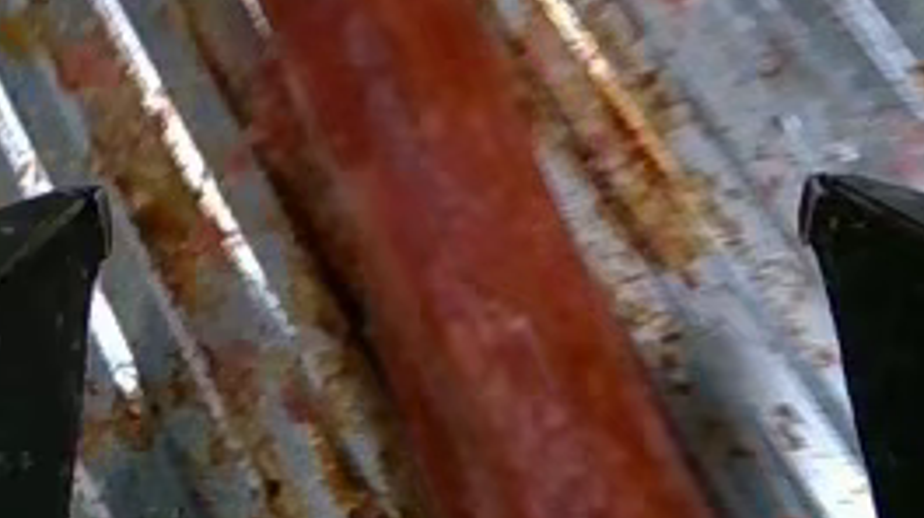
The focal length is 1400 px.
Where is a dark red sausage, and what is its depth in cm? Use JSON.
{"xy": [509, 393], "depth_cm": 10.0}
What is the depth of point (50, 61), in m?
0.12
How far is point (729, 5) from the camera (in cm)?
12.5
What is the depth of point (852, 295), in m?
0.11
